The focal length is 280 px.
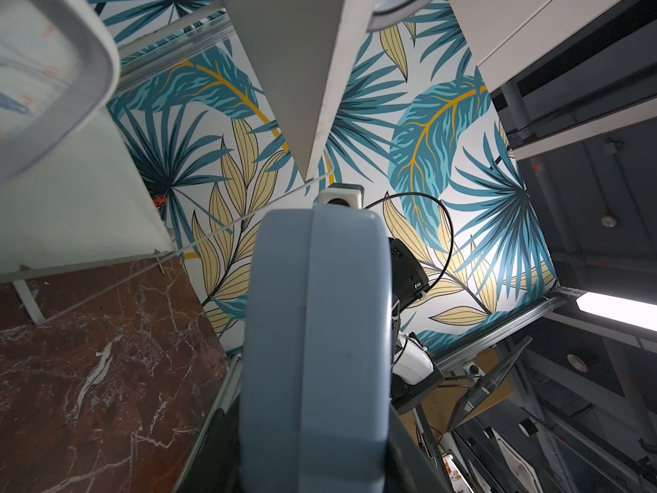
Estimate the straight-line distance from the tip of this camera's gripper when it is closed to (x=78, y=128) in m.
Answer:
0.151

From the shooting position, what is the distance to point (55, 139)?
0.116 m

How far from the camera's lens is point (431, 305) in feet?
2.693

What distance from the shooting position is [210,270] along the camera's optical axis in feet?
2.412

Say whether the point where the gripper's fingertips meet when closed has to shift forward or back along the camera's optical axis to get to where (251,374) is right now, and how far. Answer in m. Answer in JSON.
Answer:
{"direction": "back", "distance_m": 0.027}

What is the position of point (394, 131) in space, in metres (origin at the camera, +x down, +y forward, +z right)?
(-0.294, 0.770, 0.179)

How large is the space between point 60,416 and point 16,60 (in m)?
0.325

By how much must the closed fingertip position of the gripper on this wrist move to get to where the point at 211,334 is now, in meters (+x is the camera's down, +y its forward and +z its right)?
(0.155, 0.573, -0.287)

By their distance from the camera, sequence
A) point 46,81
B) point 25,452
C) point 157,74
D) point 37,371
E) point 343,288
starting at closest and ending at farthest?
point 343,288
point 46,81
point 25,452
point 37,371
point 157,74

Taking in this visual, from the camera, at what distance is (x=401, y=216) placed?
2.579 ft

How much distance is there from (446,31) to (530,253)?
633mm

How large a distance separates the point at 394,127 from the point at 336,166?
188 mm

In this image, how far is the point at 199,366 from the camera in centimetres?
55.2

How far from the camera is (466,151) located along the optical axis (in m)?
0.798

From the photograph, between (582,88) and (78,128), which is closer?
(78,128)

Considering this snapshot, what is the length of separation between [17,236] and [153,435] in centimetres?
35.3

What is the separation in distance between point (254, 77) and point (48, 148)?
2.348ft

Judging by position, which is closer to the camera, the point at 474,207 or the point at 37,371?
the point at 37,371

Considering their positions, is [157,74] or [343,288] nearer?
[343,288]

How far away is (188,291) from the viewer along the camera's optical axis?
65.2cm

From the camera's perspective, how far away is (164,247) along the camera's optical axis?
0.909 feet

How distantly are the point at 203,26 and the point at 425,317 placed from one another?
0.934 m

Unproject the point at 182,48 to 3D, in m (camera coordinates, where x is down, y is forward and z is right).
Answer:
(-0.467, 0.668, -0.369)

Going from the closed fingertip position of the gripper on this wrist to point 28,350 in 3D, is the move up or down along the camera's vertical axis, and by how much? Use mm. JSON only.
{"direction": "down", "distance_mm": 49}

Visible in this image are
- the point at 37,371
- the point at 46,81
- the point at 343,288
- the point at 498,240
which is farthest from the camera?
the point at 498,240

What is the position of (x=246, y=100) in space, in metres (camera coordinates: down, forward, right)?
(-0.364, 0.719, -0.220)

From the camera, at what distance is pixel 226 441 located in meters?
0.071
